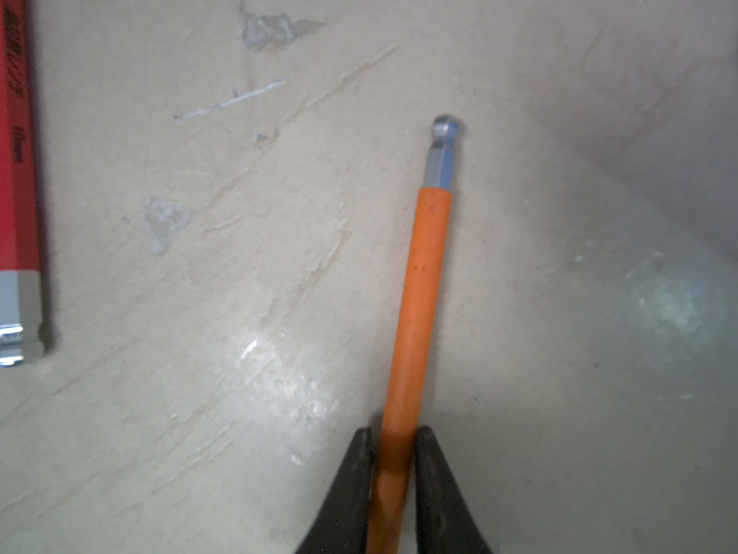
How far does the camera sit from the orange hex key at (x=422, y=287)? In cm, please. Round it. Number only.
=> 9
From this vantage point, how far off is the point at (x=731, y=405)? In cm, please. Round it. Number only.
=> 8
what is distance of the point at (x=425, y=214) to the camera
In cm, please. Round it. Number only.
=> 9
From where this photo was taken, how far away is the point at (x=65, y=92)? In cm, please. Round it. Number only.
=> 12
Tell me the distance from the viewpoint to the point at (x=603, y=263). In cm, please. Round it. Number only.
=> 9
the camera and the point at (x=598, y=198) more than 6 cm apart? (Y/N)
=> Y
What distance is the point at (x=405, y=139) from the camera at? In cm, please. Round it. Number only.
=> 10
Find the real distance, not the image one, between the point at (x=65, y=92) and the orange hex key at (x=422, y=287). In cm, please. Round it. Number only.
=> 14
